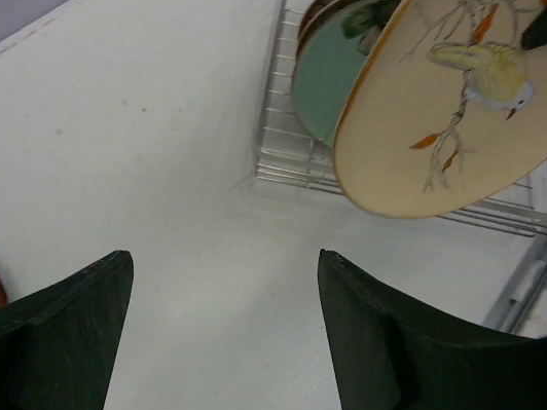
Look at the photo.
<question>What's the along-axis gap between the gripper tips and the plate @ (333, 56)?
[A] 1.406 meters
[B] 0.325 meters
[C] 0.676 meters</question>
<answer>B</answer>
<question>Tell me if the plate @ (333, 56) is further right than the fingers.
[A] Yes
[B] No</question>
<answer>A</answer>
